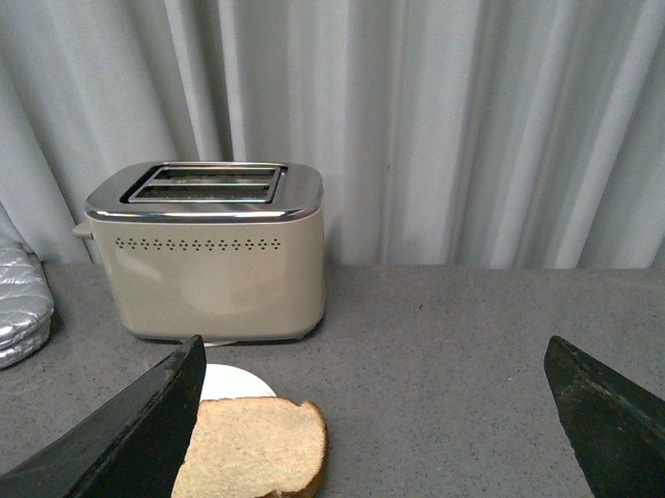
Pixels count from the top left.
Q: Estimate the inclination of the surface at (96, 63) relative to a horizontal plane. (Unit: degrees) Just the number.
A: 86
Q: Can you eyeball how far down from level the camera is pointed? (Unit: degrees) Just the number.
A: 29
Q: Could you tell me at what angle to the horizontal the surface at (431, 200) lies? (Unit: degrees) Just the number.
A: 86
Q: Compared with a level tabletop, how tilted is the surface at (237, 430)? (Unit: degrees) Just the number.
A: 12
